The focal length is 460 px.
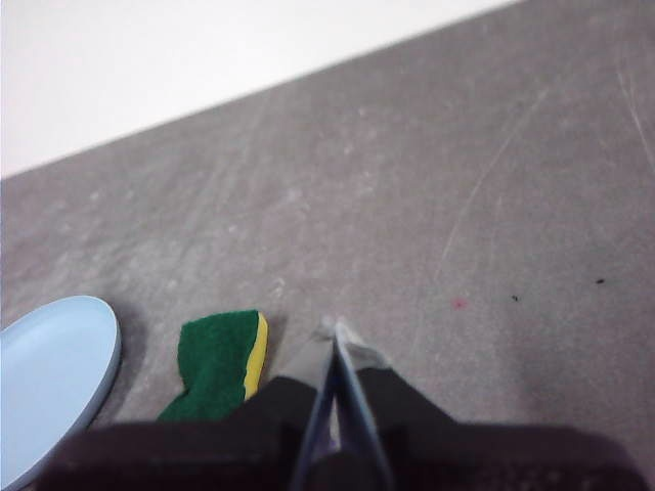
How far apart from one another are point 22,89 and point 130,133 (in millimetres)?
190

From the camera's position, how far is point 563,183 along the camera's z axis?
376mm

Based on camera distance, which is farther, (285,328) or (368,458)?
(285,328)

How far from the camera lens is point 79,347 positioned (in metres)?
0.436

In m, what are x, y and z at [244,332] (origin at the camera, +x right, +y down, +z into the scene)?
(-0.069, 0.067, 0.346)

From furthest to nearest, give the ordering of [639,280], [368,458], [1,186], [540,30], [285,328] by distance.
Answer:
[1,186]
[540,30]
[285,328]
[639,280]
[368,458]

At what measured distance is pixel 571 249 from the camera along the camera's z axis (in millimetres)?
328

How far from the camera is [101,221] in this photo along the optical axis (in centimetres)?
63.0

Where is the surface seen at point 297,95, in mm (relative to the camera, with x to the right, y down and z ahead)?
(-59, -228, 709)

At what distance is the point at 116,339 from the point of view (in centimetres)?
41.2

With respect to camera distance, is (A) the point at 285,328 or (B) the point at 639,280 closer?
(B) the point at 639,280

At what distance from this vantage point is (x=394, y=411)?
82 mm

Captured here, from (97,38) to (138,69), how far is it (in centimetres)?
7.2

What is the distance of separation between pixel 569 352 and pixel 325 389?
22.7cm

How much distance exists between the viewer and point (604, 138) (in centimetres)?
39.6

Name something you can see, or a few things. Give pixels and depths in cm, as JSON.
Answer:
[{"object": "cloth", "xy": [217, 362], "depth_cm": 32.5}, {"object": "plate", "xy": [51, 380], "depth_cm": 41.7}]

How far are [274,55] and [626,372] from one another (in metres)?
0.674

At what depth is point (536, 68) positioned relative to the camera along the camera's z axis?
514mm
